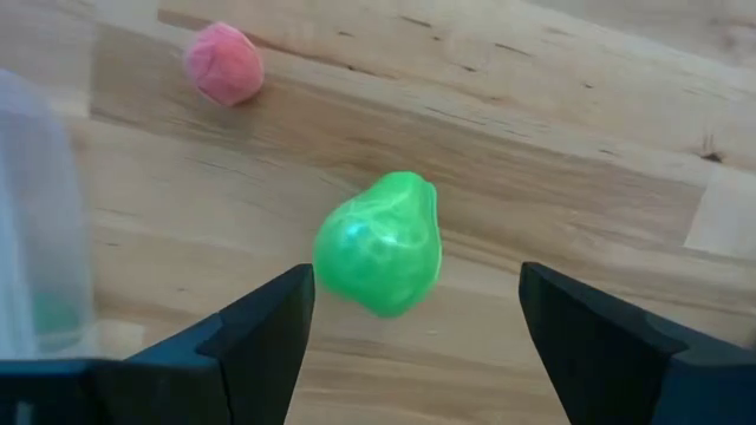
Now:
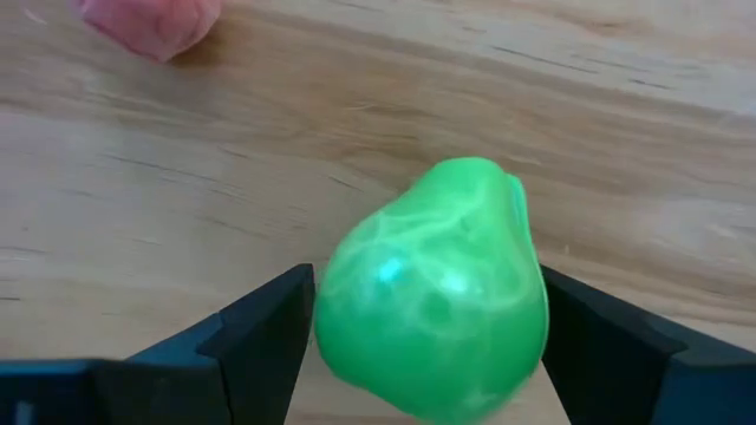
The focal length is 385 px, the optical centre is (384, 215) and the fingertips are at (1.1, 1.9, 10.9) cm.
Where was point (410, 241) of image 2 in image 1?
[366, 214]
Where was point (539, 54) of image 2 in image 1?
[451, 113]
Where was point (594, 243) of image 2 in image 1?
[485, 229]
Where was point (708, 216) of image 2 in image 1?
[556, 216]
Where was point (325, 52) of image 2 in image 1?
[323, 104]
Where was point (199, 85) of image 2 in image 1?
[245, 119]
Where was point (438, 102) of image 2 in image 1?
[389, 137]
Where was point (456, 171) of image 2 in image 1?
[395, 179]
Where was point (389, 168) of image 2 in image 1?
[356, 174]
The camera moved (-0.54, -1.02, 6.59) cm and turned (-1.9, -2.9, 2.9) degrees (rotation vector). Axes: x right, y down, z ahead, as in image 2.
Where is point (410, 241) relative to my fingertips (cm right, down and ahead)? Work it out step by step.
In image 1: (366, 214)
Lens distortion: small
With the camera's turn undone = (366, 214) rotated by (1.9, 2.9, -2.9) degrees = (385, 202)
Disparity in y = 202 - 241 = -39 px
Pixels from centre = 202 - 215 = -13 px
Depth = (focal length * move down - pixels from centre * move ahead) / disparity = (385 * (-1.02) - (-13) * 6.59) / (-39) = (-392.7 - (-85.67)) / (-39) = -307.03 / (-39) = 7.9 cm
Right of the camera = (x - centre x) * depth / focal length = (410 - 384) * 7.9 / 385 = 0.5 cm
Down from the camera = (y - centre y) * depth / focal length = (241 - 215) * 7.9 / 385 = 0.5 cm
From the fingertips = (right, down, depth) - fingertips = (0.5, 0.5, 7.9) - (1.1, 1.9, 10.9) = (-0.6, -1.4, -3.0) cm
Would closing now pinch that exact spot? no
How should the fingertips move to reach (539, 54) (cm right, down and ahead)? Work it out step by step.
In image 1: (451, 113)
Lens distortion: small
With the camera's turn undone = (451, 113) rotated by (1.9, 2.9, -2.9) degrees = (466, 94)
Disparity in x = 466 - 539 = -73 px
Pixels from centre = 466 - 384 = 82 px
Depth = (focal length * move right - pixels from centre * move ahead) / disparity = (385 * (-0.54) - 82 * 6.59) / (-73) = (-207.9 - 540.38) / (-73) = -748.28 / (-73) = 10.3 cm
Right of the camera = (x - centre x) * depth / focal length = (539 - 384) * 10.3 / 385 = 4.1 cm
Down from the camera = (y - centre y) * depth / focal length = (54 - 215) * 10.3 / 385 = -4.3 cm
From the fingertips = (right, down, depth) - fingertips = (4.1, -4.3, 10.3) - (1.1, 1.9, 10.9) = (3.0, -6.2, -0.6) cm
Would closing now pinch that exact spot? no
